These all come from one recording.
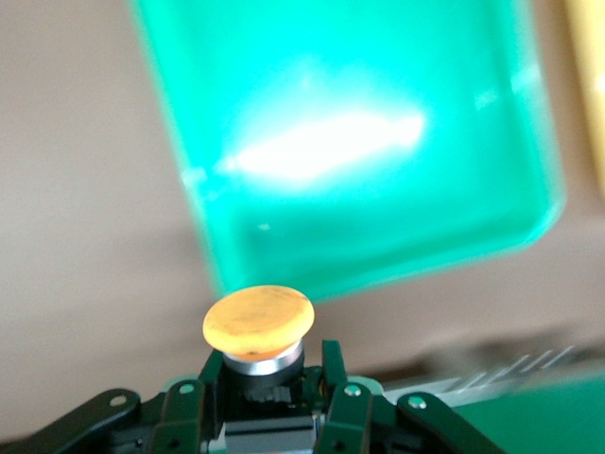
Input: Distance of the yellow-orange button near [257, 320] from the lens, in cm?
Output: 13.3 cm
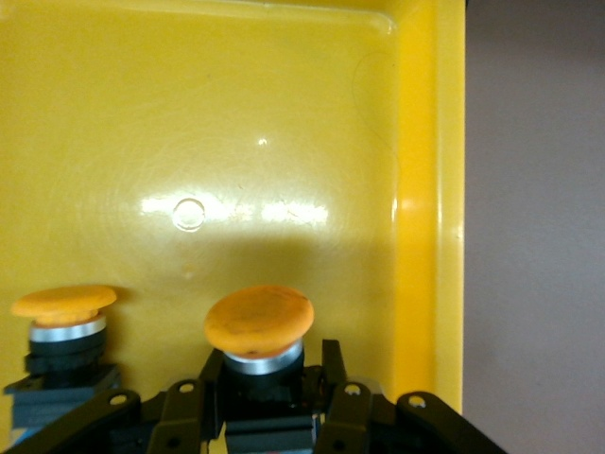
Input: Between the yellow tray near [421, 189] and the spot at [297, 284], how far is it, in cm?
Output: 7.9 cm
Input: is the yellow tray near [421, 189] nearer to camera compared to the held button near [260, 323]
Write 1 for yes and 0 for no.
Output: 0
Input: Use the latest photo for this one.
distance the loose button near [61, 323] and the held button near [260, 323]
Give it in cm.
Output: 9.2 cm
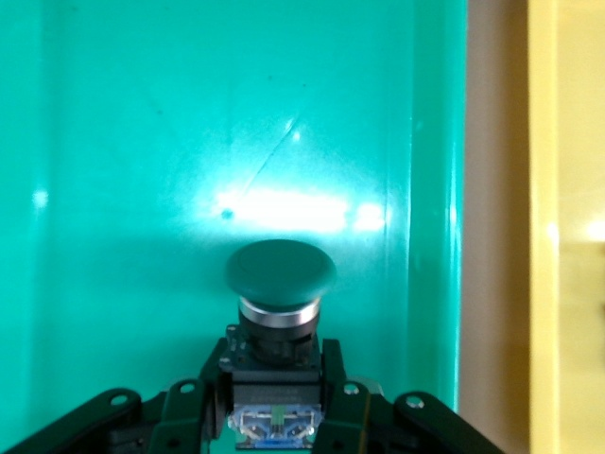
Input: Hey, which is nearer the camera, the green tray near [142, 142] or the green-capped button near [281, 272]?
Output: the green-capped button
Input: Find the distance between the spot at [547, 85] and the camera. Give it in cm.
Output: 19.3 cm
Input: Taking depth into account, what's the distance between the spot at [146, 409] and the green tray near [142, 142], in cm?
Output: 14.6 cm
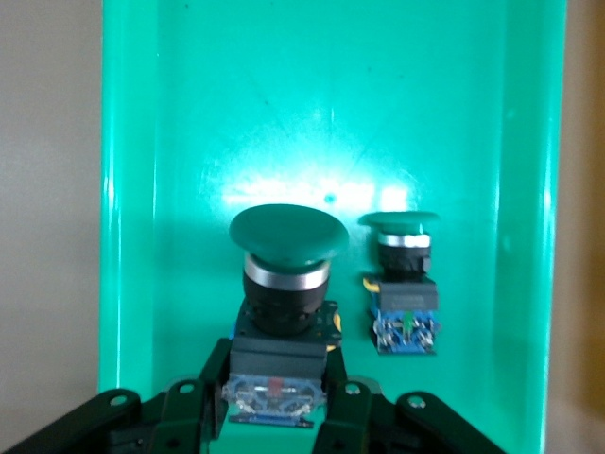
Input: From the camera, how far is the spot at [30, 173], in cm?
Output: 21.8 cm
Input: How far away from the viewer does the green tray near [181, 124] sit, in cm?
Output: 22.1 cm
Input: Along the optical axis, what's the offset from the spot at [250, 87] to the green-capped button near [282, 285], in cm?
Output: -10.2 cm
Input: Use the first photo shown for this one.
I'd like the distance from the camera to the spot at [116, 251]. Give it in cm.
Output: 29.1 cm
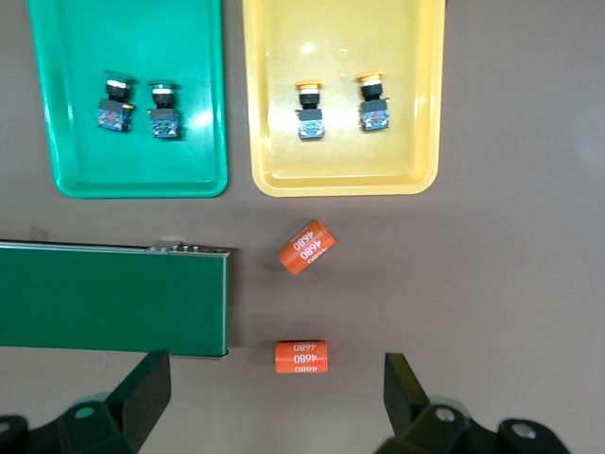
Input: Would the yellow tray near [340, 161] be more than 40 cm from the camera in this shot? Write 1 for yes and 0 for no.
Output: 1
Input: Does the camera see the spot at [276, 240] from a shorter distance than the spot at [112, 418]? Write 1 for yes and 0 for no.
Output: 0
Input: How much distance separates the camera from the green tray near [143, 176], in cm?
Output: 54.9 cm
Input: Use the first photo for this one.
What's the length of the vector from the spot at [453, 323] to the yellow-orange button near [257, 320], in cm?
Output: 21.7 cm
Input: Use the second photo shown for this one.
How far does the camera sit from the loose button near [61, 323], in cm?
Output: 15.6 cm
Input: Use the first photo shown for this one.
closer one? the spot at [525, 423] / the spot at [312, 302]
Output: the spot at [525, 423]
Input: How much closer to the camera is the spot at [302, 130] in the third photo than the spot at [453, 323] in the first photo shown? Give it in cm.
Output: 8.4 cm
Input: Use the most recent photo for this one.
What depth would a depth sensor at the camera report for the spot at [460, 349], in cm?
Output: 59.9 cm
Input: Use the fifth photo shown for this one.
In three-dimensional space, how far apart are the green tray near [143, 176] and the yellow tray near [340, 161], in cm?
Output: 29.8 cm
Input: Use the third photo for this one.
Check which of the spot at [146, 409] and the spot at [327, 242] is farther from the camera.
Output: the spot at [327, 242]
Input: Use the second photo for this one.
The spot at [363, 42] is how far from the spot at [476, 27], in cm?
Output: 7.1 cm
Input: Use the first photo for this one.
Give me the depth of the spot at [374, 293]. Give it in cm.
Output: 29.3 cm
